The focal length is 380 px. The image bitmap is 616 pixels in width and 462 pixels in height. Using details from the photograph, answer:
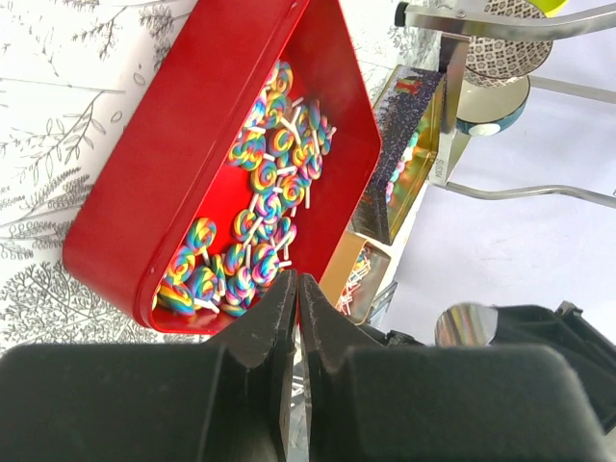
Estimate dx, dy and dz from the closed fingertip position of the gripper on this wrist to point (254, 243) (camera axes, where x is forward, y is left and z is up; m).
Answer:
(0.152, 0.035, 0.010)

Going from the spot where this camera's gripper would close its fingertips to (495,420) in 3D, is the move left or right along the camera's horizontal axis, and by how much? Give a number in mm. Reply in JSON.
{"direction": "right", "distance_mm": 17}

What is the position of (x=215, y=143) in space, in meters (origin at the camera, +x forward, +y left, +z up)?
(0.160, 0.036, 0.039)

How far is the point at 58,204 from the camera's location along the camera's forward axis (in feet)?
0.543

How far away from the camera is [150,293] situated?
0.154m

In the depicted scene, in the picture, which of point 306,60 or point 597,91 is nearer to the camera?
point 306,60

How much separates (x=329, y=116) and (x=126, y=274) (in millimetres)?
214

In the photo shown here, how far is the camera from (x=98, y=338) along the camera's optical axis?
21.4 centimetres

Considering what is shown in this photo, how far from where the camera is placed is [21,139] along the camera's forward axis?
14.4 centimetres

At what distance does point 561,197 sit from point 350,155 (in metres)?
0.700

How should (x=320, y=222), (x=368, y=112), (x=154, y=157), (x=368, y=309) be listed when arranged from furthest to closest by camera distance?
(x=368, y=309) > (x=320, y=222) > (x=368, y=112) > (x=154, y=157)

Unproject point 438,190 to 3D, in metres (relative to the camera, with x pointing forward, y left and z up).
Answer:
(0.923, -0.338, 0.109)

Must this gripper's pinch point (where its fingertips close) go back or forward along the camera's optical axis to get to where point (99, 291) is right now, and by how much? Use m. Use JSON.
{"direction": "forward", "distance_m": 0.020}

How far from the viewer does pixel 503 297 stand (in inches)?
34.77

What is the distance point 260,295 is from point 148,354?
298 millimetres

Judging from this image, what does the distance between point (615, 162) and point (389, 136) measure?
642mm

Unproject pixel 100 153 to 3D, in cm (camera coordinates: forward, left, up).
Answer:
(17.4, 9.3, 3.8)

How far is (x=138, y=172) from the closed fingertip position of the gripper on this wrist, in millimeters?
87

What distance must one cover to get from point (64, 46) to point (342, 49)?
5.74 inches

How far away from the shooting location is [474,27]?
1.182 ft

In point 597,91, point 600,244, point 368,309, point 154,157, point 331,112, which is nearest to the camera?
point 154,157

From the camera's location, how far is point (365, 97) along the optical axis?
0.261 metres

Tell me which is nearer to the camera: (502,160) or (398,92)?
(398,92)

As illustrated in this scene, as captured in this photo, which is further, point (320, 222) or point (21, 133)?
point (320, 222)

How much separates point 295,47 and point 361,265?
0.387 metres

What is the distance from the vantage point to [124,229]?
0.536 feet

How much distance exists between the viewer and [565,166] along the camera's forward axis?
0.791 m
